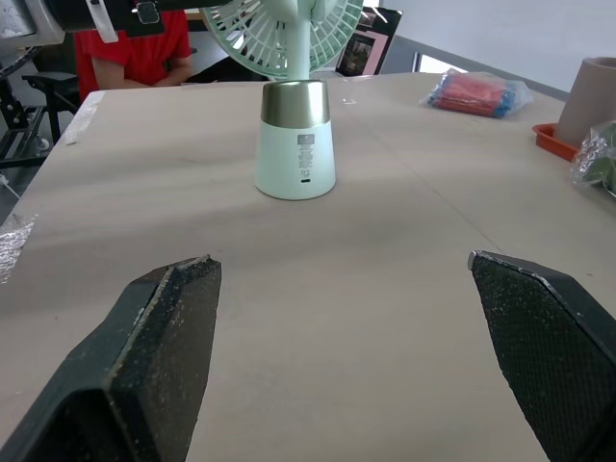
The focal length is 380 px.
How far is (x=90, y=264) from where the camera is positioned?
0.272m

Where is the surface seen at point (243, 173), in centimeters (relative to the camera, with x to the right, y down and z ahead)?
(-6.7, -5.8, 38.8)

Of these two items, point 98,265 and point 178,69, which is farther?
point 178,69

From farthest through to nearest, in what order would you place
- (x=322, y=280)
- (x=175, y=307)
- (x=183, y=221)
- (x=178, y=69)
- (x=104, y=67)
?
(x=178, y=69) → (x=104, y=67) → (x=183, y=221) → (x=322, y=280) → (x=175, y=307)

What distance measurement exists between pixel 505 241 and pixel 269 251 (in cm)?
18.6

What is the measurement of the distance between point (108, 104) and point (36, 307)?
0.445 meters

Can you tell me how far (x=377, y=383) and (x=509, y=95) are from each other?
0.507m

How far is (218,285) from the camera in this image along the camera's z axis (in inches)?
3.73

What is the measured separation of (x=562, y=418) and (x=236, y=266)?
8.85 inches

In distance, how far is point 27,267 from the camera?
0.269 m

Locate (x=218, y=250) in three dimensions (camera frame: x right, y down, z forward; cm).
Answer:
(-6.8, 1.5, 28.5)

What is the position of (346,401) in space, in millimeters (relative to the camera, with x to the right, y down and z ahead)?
(19, 84, 186)

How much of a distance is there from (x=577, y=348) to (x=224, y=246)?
25.0 centimetres

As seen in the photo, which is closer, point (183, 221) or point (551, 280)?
point (551, 280)

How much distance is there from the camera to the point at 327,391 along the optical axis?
0.629 ft

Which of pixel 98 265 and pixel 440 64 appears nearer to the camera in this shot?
pixel 98 265

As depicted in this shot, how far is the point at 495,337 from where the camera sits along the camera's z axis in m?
0.090

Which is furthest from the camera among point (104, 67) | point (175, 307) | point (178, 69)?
point (178, 69)

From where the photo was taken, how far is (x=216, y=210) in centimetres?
33.2

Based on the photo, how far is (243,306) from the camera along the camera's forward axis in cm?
23.7

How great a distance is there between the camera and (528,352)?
0.249ft

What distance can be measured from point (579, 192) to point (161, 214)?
394 millimetres

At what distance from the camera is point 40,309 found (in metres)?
0.236
